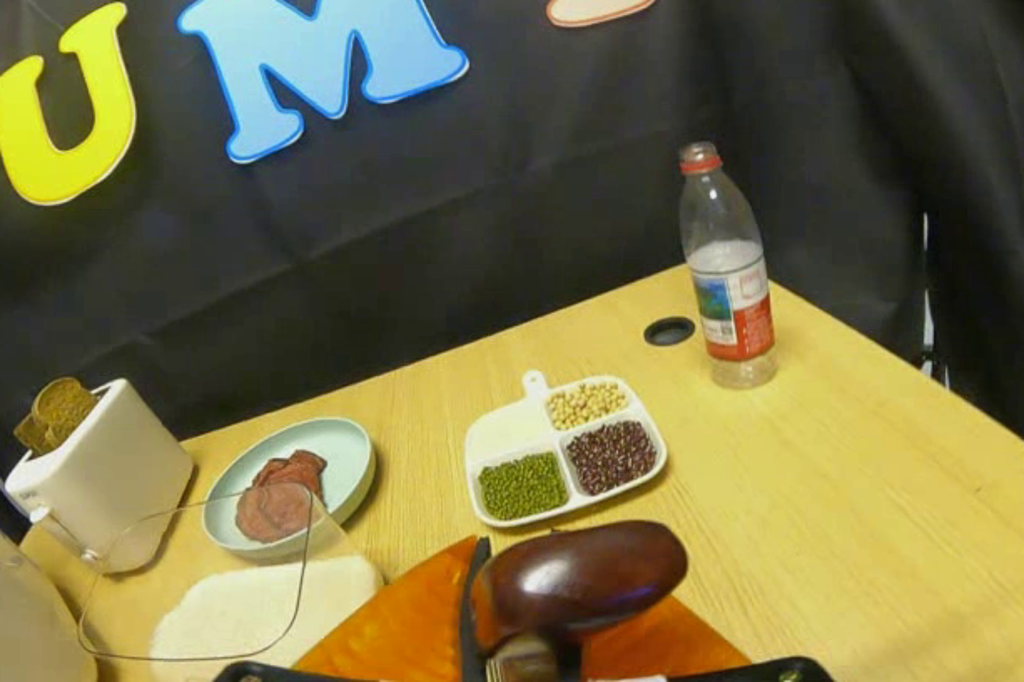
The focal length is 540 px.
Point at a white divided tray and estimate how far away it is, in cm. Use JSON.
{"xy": [515, 432], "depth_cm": 45.9}
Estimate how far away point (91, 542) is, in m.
0.37
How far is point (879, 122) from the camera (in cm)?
57.2
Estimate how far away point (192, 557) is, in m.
0.41
